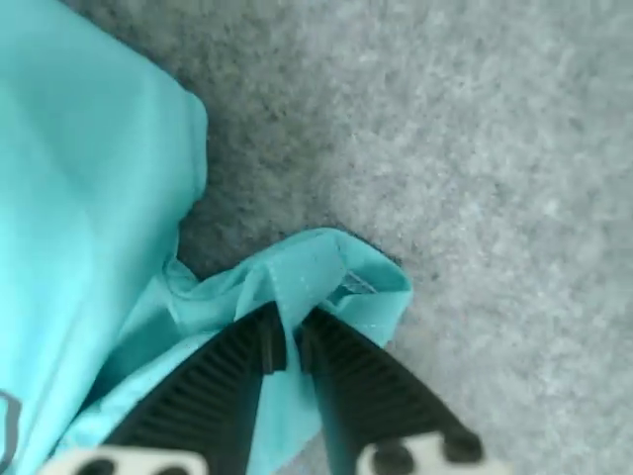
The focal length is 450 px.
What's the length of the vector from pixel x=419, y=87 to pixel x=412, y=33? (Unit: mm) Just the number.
13
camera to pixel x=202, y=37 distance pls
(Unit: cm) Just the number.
11.5
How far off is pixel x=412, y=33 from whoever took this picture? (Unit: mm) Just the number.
113
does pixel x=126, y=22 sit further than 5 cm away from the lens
Yes.
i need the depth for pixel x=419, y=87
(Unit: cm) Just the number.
11.8
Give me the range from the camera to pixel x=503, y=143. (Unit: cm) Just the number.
12.3
